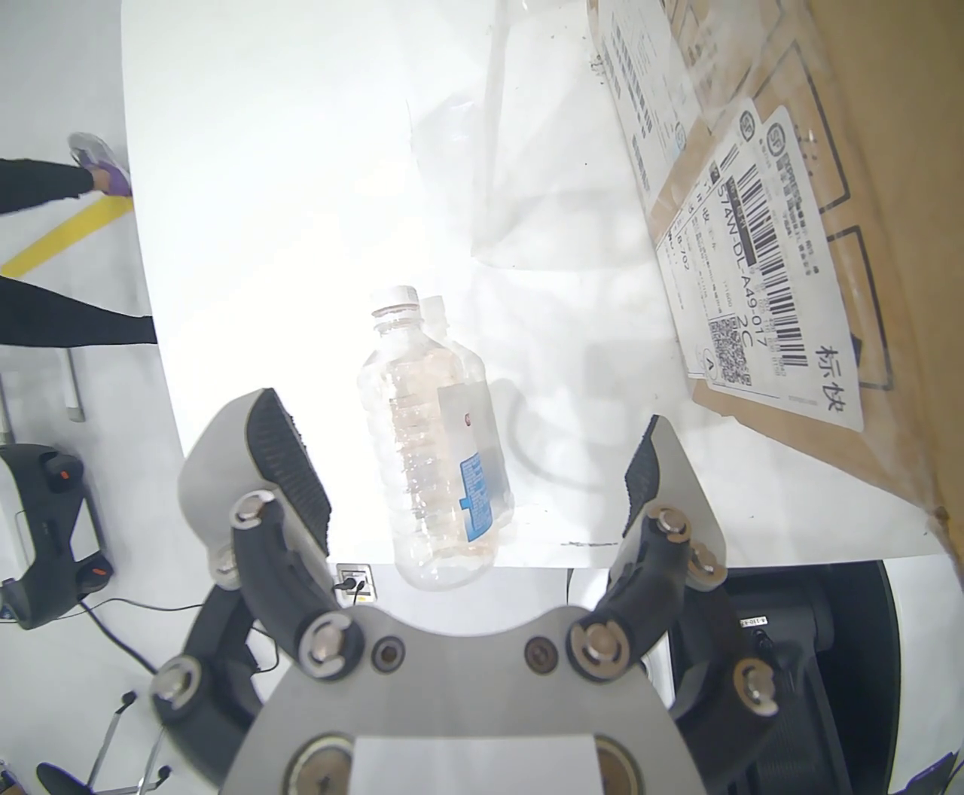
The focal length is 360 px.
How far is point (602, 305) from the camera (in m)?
0.23
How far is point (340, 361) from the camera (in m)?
0.28
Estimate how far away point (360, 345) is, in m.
0.28
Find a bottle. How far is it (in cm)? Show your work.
Pixel: (413, 390)
Endpoints: (374, 447), (471, 427)
Span in the image = √((471 − 374)² + (447 − 427)²) = 99 px
True span ≈ 5.2 cm
Depth = focal length × true span ÷ span in the image = 360 × 5.2 ÷ 99 = 18.9 cm
